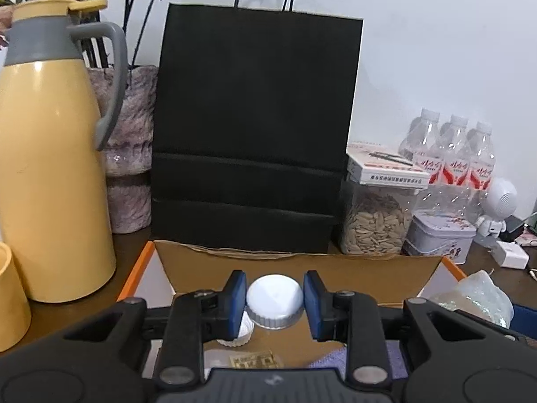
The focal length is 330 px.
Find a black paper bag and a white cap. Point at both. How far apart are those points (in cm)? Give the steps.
Black paper bag: pixel (256, 129), depth ≈ 41.5 cm
White cap: pixel (274, 300), depth ≈ 13.9 cm
Gap in the image plane ≈ 13.8 cm
Depth gap = 41.5 - 13.9 = 27.6 cm
Distance = sqrt(gap in the image plane^2 + depth gap^2) = sqrt(13.8^2 + 27.6^2) = 30.9 cm
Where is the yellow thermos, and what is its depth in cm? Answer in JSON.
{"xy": [47, 152], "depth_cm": 25.0}
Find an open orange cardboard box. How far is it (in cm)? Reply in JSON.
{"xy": [296, 264], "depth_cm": 33.8}
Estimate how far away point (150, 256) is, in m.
0.300
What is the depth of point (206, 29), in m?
0.371
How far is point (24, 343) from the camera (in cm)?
23.2
